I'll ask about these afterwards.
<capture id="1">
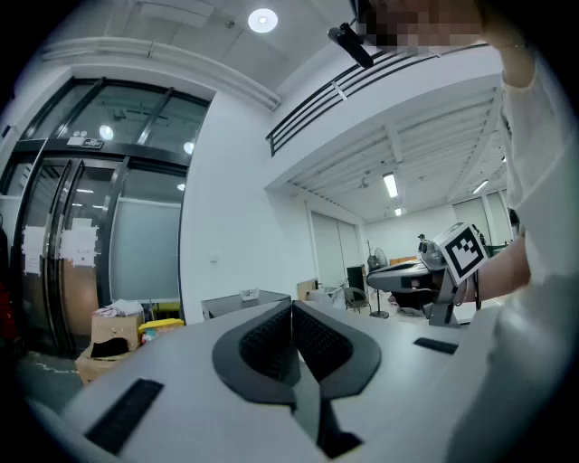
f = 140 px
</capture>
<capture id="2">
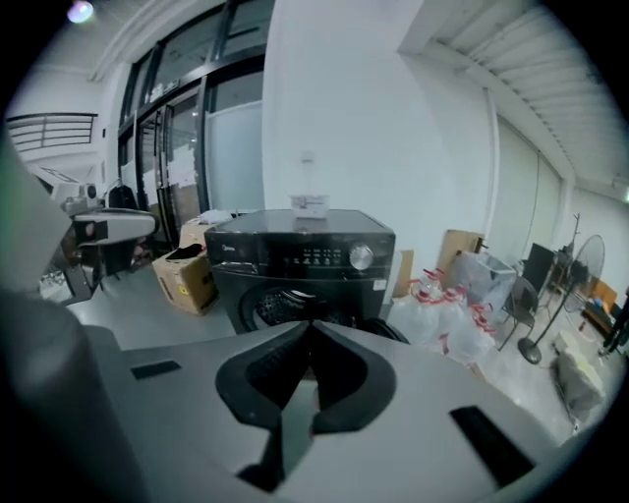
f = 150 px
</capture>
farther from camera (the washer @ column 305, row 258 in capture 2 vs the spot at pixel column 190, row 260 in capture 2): spot at pixel column 190, row 260 in capture 2
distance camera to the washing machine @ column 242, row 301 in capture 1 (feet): 3
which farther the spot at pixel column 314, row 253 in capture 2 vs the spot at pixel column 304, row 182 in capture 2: spot at pixel column 304, row 182 in capture 2
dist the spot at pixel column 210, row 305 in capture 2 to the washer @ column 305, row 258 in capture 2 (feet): 4
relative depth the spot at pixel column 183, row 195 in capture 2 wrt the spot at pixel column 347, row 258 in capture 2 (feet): 4
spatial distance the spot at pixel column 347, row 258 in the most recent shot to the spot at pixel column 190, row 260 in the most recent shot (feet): 4
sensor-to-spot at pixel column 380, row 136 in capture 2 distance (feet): 3
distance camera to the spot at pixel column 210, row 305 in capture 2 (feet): 4
